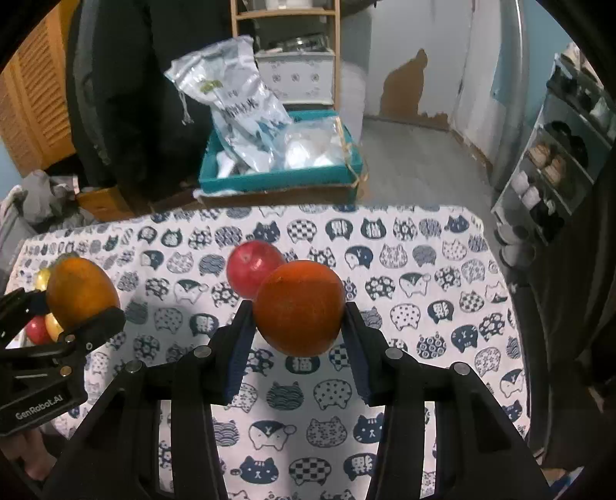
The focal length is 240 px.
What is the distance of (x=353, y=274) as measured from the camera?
312 millimetres

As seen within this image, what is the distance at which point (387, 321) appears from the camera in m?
0.27

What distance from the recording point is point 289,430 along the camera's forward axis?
0.20 meters

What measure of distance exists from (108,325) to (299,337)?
12.0 cm

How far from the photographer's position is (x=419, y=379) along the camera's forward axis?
0.06m

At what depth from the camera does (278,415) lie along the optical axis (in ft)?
0.69

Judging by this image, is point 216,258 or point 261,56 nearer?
point 216,258

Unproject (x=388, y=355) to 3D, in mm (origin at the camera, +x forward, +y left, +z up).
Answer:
(70, -30, -36)

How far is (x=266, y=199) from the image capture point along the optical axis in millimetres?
509

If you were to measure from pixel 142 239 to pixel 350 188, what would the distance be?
428 mm

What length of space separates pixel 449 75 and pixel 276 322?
5.960 feet

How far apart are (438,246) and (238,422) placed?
35.8cm

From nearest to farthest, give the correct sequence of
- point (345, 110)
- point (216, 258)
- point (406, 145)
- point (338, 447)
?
1. point (338, 447)
2. point (216, 258)
3. point (345, 110)
4. point (406, 145)

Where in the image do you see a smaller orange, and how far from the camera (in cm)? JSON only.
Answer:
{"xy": [299, 307], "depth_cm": 9.5}

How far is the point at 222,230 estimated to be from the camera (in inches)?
13.34

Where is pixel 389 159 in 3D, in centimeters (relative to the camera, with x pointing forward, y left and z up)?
(112.1, -48.1, 47.0)

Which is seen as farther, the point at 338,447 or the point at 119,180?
the point at 119,180

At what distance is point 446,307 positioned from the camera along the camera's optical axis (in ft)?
0.87
